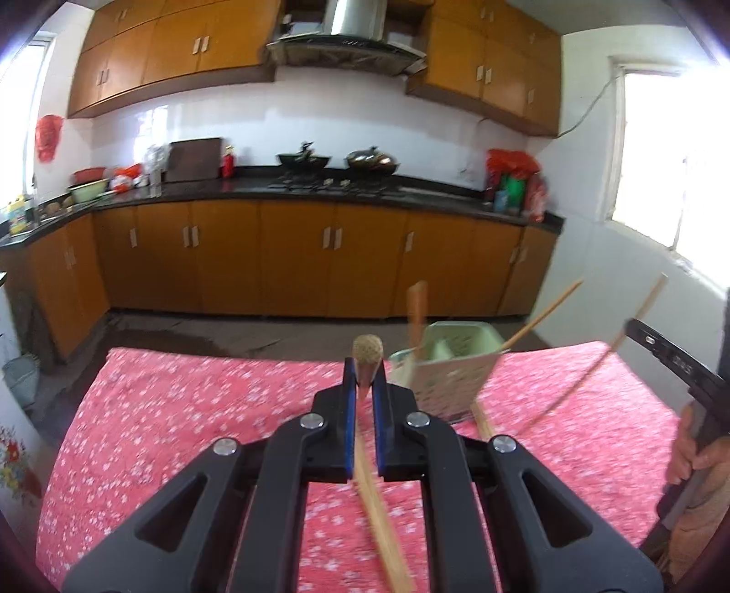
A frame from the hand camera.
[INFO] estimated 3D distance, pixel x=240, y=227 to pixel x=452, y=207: 115 centimetres
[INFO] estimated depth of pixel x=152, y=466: 22 centimetres
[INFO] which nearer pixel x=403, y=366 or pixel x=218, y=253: pixel x=403, y=366
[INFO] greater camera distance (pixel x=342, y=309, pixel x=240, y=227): pixel x=342, y=309
